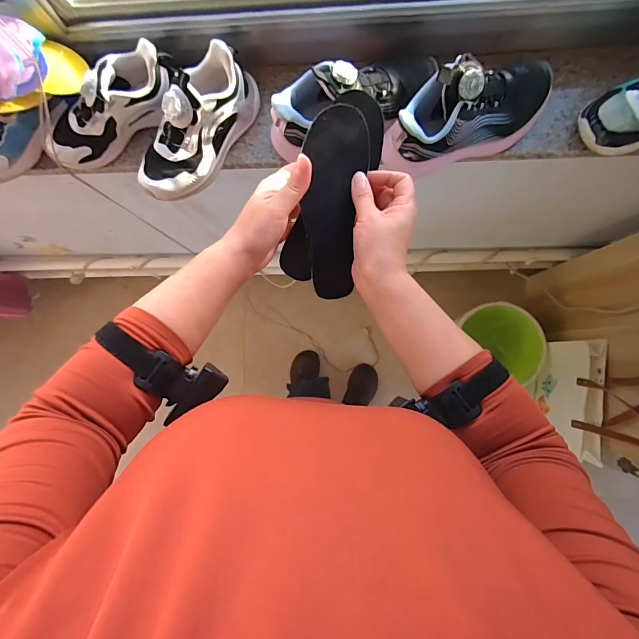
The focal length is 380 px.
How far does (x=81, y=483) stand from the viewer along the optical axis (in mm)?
241

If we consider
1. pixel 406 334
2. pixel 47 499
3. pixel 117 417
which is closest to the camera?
pixel 47 499

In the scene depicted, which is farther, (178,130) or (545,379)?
(545,379)

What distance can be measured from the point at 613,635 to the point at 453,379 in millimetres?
194

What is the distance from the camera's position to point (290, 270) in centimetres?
44.5

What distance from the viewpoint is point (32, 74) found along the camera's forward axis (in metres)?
0.430

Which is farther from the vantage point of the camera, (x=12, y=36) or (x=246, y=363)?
(x=246, y=363)

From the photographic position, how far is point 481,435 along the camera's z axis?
329 millimetres

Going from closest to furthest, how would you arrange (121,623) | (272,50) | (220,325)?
(121,623) → (272,50) → (220,325)

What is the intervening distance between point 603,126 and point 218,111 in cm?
46.5

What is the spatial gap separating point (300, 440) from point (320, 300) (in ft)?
3.710

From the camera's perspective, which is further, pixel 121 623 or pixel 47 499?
pixel 47 499

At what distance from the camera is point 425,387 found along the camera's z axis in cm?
36.6

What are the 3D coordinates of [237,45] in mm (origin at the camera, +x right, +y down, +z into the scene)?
(-110, -370, 509)

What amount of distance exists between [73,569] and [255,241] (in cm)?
26.9

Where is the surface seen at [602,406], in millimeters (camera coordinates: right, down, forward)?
(670, 206, 894)

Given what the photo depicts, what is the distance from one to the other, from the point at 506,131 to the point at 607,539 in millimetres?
446

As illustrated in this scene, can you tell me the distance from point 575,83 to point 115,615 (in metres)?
0.686

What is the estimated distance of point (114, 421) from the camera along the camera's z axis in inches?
12.21

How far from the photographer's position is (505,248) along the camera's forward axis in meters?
1.097

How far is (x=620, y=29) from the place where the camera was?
1.481 feet

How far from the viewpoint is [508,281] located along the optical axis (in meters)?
1.226

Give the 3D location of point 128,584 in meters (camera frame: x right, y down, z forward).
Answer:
(-0.078, 0.108, 0.154)
